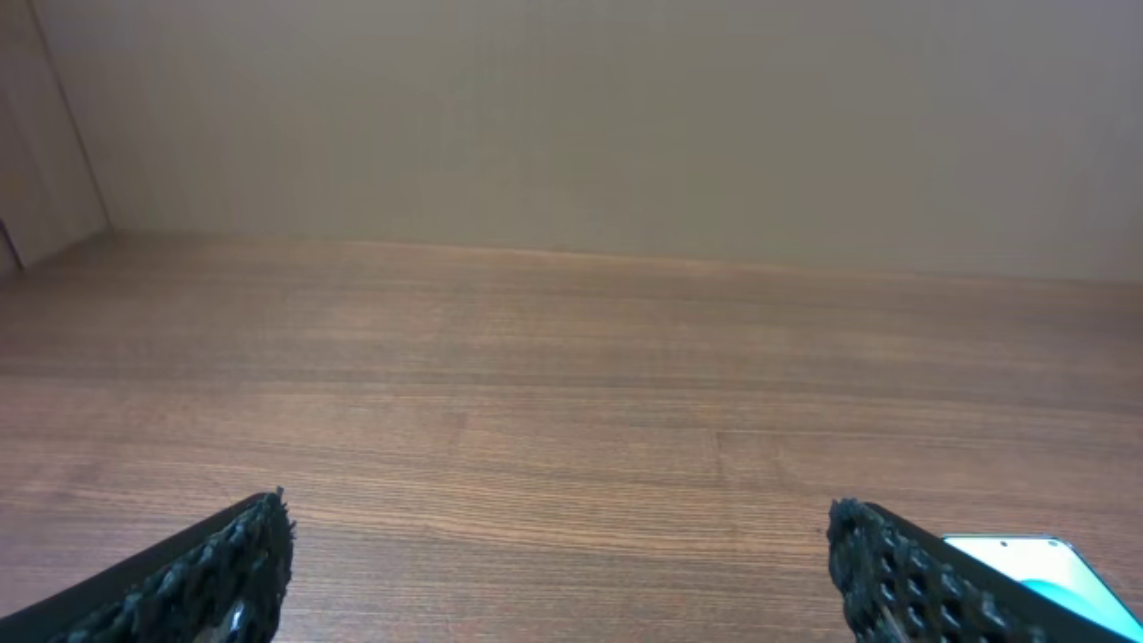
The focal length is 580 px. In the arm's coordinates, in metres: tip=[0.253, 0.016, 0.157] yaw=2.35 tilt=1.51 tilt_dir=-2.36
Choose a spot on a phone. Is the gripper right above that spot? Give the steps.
Phone: pixel (1038, 561)
Where the gripper would land: below the picture
Offset right in the picture ≈ 0.244 m
Offset up in the picture ≈ 0.130 m
Picture right, in the arm's axes = (cos(yaw), sin(yaw)) = (cos(2.35), sin(2.35)) = (-0.703, 0.711)
Picture up, in the arm's axes = (-sin(yaw), cos(yaw)) = (-0.711, -0.703)
Move = offset right × picture right + offset up × picture up = 0.244 × (-0.703, 0.711) + 0.130 × (-0.711, -0.703) = (-0.264, 0.082) m
Target = tip + move = (0.253, 0.016) + (-0.264, 0.082) = (-0.011, 0.098) m
Distance to move = √((-0.264)² + 0.082²) = 0.276 m
Lined up (within 0.02 m)? 0.276 ≥ 0.02, so no
